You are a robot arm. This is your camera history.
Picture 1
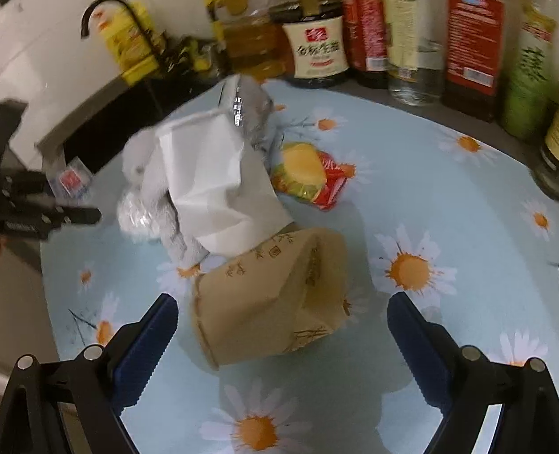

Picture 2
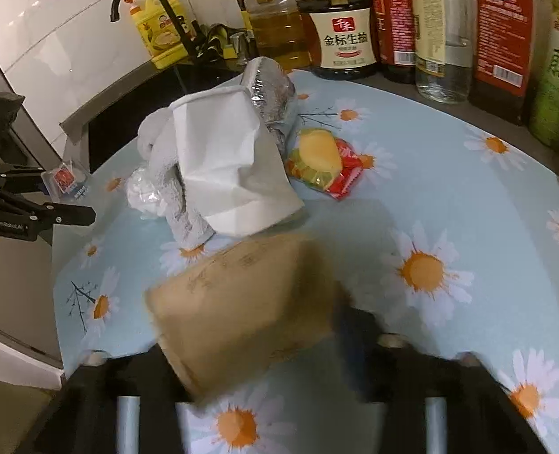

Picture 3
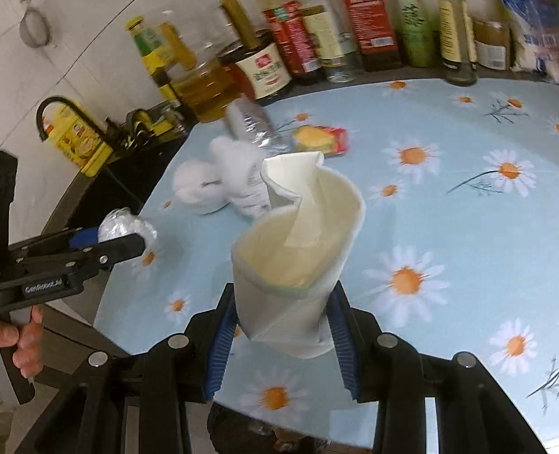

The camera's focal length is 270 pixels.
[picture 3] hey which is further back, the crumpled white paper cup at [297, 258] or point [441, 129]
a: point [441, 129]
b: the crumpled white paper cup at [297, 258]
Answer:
a: point [441, 129]
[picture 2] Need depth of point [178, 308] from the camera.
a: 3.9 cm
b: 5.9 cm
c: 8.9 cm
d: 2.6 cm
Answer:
c: 8.9 cm
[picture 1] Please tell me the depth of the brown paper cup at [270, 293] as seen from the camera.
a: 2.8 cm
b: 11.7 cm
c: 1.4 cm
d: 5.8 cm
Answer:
b: 11.7 cm
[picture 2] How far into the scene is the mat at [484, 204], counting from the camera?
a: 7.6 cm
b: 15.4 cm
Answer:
b: 15.4 cm
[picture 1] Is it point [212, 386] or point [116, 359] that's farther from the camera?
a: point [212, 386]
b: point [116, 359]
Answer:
a: point [212, 386]
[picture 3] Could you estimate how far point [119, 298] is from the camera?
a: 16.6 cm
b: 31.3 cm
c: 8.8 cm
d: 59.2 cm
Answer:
b: 31.3 cm
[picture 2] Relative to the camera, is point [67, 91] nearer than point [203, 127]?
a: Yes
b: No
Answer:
b: No
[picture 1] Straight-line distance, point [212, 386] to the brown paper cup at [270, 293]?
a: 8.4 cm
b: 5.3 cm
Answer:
a: 8.4 cm
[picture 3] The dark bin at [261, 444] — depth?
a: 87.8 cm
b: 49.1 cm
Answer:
b: 49.1 cm
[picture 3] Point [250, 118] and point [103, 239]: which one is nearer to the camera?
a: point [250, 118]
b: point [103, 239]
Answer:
b: point [103, 239]
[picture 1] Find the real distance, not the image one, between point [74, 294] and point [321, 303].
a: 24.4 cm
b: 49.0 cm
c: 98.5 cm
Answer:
a: 24.4 cm
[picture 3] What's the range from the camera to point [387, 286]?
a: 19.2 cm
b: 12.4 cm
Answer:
a: 19.2 cm
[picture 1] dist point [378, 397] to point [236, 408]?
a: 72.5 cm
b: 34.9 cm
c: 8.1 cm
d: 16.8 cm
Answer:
c: 8.1 cm
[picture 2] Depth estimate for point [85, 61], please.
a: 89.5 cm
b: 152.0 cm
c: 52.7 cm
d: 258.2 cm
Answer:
c: 52.7 cm
